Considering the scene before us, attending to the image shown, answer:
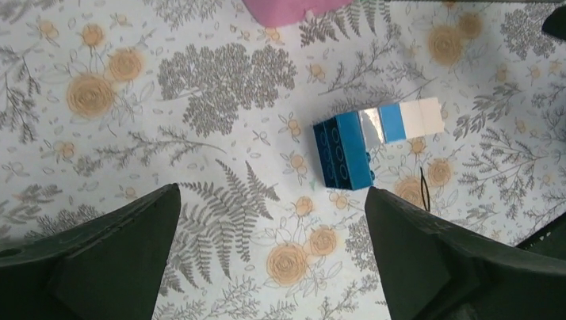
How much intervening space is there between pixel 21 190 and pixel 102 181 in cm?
6.6

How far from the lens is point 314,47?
0.344 meters

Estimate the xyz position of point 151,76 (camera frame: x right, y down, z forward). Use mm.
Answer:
(-121, -77, 310)

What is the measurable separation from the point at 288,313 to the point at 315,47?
0.263 meters

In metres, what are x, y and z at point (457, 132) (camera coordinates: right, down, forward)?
(0.191, -0.030, 0.374)

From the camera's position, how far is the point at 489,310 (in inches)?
2.59

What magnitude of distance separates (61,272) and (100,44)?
0.292 meters

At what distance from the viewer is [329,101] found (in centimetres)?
34.5

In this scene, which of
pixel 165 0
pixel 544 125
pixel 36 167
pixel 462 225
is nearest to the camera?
pixel 36 167

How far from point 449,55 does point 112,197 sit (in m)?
0.376

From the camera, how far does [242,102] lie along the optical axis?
1.072 ft

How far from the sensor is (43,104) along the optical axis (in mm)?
290

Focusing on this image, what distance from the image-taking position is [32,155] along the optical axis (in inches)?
11.29

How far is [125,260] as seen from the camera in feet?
0.319

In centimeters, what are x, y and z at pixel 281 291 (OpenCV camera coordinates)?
(-0.2, 12.5, 32.6)

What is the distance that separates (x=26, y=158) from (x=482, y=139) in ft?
1.485

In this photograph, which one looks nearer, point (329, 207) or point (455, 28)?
point (329, 207)

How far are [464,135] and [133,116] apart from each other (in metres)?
0.343

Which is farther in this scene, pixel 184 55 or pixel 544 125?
pixel 544 125

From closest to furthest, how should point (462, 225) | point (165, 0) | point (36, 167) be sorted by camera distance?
1. point (36, 167)
2. point (165, 0)
3. point (462, 225)

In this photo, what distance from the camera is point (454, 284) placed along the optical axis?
0.256 feet

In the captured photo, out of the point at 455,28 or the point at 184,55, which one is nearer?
the point at 184,55

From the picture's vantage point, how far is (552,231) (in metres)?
0.391
